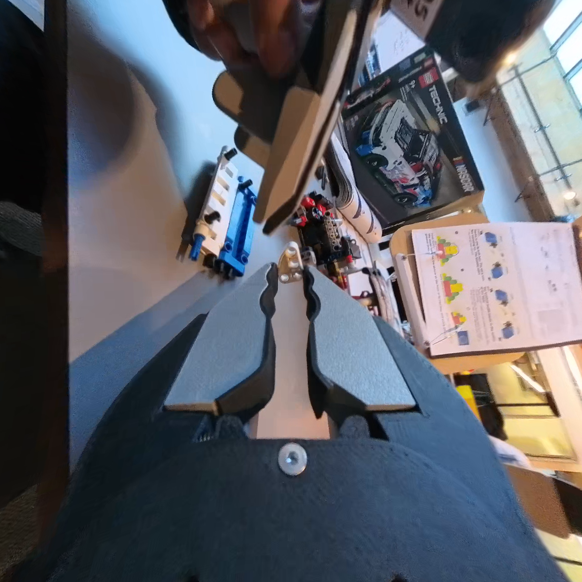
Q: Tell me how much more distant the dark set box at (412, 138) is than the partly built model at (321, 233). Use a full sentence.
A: The dark set box at (412, 138) is farther from the camera than the partly built model at (321, 233) by 14 inches.
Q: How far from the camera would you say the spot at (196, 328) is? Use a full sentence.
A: Measured from the camera, the spot at (196, 328) is 3 inches away.
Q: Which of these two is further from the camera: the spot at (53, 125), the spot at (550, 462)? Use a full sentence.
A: Of the two, the spot at (53, 125) and the spot at (550, 462), the farther is the spot at (550, 462).
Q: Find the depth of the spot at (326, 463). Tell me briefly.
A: The spot at (326, 463) sits 2 inches from the camera.
